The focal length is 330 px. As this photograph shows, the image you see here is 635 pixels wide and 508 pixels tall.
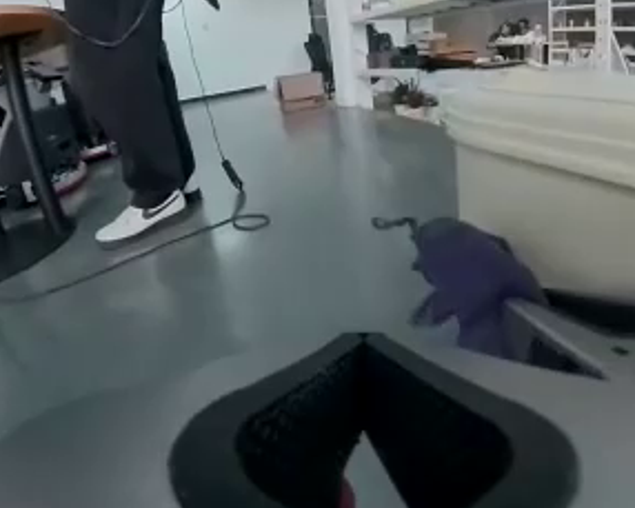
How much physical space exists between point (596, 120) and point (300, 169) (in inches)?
51.64

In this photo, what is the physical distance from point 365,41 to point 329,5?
419 millimetres

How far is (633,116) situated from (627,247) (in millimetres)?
84

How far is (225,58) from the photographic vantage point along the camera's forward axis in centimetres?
479.1

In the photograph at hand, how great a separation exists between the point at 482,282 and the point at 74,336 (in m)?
0.812

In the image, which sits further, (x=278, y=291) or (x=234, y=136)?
(x=234, y=136)

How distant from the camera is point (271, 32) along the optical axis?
15.723 ft

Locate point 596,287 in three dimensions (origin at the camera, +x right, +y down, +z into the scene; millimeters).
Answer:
(195, 34, 197)

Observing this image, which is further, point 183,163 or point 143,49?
point 183,163

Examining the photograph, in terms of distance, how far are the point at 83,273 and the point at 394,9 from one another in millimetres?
2118

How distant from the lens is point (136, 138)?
915mm

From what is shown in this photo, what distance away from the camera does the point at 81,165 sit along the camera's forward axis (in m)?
1.785

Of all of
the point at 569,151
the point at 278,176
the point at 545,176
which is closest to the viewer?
the point at 569,151

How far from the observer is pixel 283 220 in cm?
102.5

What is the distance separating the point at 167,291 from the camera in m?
0.793

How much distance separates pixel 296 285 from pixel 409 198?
0.492 meters

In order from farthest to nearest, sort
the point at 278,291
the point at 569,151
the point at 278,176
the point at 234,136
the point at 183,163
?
the point at 234,136 → the point at 278,176 → the point at 183,163 → the point at 278,291 → the point at 569,151

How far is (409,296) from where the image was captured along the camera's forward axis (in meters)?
0.671

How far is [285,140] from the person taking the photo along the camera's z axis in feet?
6.205

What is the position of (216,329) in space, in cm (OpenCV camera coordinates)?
(-19.9, 15.2, 67.4)

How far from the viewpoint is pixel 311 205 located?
1.095 metres

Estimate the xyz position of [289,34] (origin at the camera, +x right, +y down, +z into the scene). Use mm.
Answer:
(-561, -3699, 4896)

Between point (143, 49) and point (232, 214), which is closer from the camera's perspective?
point (143, 49)
